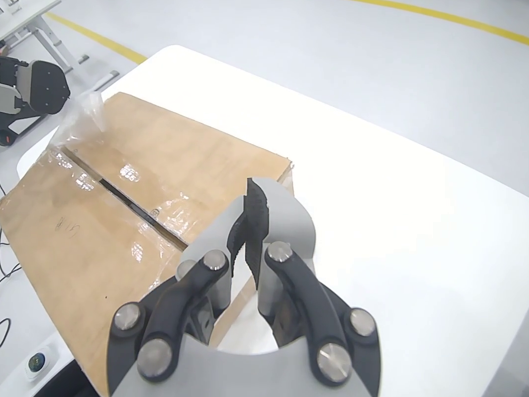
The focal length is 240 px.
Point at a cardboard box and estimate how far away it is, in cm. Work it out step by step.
Pixel: (99, 223)
Edges: (45, 309), (206, 126)
Span in pixels = √((206 - 45)² + (309 - 126)²) = 244 px
Physical span ≈ 23.8 cm
Depth = focal length · physical span / span in pixels = 240 · 23.8 / 244 = 23.4 cm
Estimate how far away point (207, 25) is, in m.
2.061
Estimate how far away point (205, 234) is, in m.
0.100
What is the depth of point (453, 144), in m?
1.022
